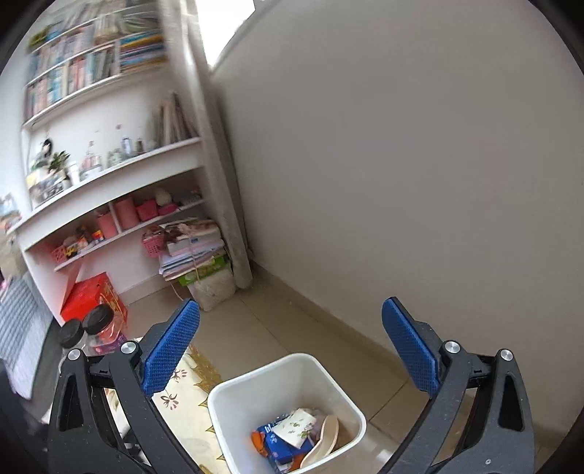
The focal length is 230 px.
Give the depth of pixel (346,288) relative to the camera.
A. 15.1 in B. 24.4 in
B
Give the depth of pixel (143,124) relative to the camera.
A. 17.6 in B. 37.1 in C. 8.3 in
B
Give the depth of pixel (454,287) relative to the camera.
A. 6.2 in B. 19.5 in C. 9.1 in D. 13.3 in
D
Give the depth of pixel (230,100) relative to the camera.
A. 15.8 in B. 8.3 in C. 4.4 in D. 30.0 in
D
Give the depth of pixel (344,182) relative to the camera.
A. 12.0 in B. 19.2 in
B
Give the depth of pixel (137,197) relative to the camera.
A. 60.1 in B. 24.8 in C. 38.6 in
C
